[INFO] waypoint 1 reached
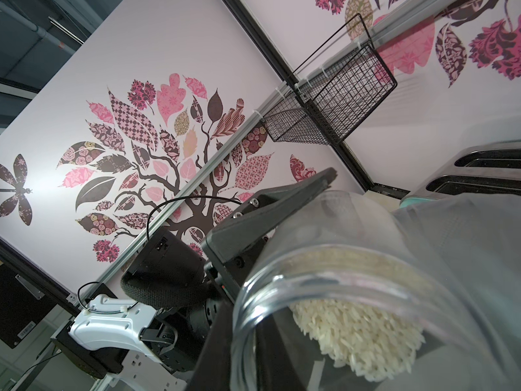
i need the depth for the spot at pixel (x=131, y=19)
Maybe 0.593 meters.
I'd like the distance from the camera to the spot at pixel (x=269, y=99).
Estimated at 0.691 meters.
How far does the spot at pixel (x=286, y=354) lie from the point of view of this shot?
Close to 0.067 meters.
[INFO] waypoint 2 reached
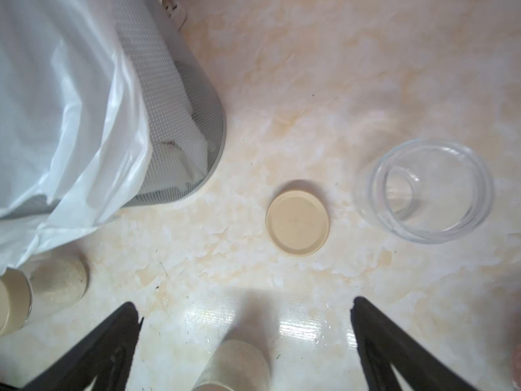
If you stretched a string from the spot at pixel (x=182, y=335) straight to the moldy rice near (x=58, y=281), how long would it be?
It comes to 0.211 meters.
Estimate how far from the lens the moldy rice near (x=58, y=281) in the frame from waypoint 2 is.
I'd say 0.326 meters.
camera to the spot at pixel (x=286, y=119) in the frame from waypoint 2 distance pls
That's 0.323 meters.
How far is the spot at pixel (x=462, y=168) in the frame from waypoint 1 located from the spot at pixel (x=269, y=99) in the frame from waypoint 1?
Estimated: 0.501 meters.
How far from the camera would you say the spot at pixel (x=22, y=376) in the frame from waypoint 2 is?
That's 0.394 meters.
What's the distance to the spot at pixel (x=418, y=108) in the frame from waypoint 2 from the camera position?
Approximately 0.292 meters.
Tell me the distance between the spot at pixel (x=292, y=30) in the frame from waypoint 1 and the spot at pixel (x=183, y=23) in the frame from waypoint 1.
Looks like 0.333 meters.
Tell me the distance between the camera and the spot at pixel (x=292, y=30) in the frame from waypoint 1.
About 0.544 meters.
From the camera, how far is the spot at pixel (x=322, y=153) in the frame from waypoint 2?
Depth: 0.311 meters.
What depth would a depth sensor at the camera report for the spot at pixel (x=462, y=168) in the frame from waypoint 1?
Its depth is about 0.359 meters.
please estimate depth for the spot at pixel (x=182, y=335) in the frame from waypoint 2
Approximately 0.337 meters.
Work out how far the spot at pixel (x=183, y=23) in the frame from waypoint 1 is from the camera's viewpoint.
About 0.622 meters from the camera.
